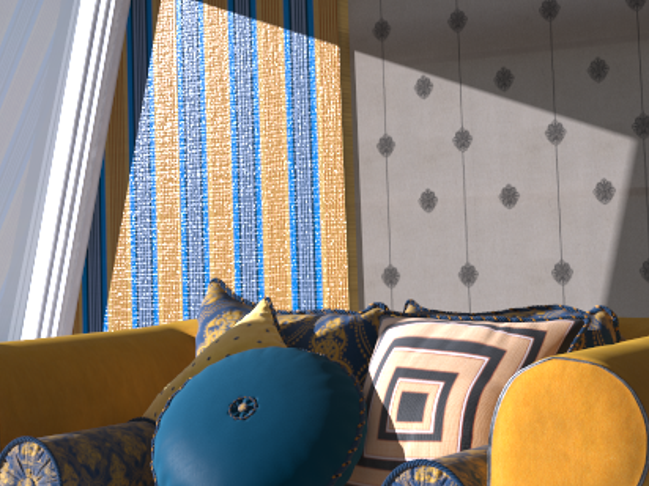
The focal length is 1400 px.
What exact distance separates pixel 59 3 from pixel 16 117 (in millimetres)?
2753

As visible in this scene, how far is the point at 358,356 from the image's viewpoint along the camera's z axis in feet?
11.0

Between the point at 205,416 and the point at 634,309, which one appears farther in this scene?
the point at 634,309

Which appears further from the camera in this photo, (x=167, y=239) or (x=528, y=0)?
(x=167, y=239)

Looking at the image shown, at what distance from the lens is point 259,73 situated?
533 centimetres

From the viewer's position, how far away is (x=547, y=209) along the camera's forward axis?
4762 mm

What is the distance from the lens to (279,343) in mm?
3320

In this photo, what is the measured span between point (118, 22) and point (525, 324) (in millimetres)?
3057

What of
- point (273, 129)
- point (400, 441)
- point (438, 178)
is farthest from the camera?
point (273, 129)

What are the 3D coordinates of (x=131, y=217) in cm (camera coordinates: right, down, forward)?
(-78, -10, 566)

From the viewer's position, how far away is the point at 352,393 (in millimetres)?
3008

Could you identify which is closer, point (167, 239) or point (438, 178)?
point (438, 178)

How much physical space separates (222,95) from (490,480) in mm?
3138

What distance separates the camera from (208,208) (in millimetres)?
5460

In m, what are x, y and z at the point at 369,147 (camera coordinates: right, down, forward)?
(0.17, -0.35, 5.12)

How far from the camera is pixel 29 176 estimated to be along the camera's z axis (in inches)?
1201

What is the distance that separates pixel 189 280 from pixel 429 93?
1245 mm

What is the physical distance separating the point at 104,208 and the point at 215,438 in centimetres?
292

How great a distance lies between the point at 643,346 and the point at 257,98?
2.93 meters

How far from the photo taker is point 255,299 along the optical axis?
535 centimetres

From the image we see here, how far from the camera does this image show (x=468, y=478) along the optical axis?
256cm

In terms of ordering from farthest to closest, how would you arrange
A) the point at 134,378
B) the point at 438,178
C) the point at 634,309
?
the point at 438,178 > the point at 634,309 > the point at 134,378

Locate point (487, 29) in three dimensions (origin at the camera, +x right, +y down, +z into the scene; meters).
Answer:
(0.57, -0.75, 4.86)
